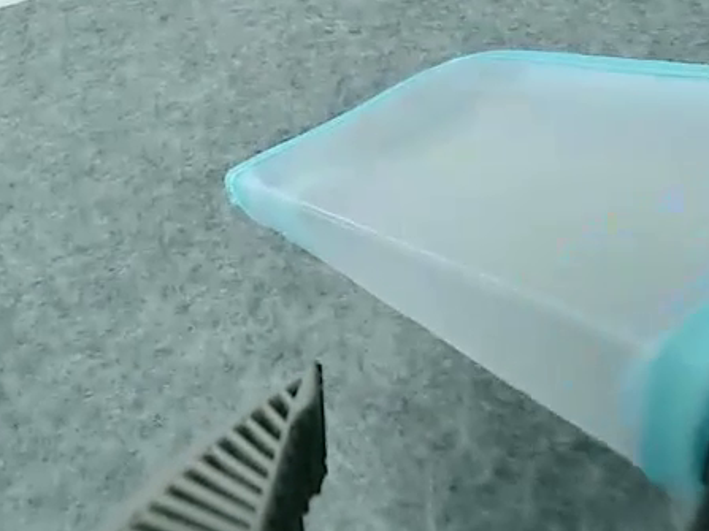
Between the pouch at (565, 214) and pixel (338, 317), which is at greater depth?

pixel (338, 317)

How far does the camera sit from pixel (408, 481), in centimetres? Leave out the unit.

21.7

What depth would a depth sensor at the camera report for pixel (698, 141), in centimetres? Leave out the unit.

23.4

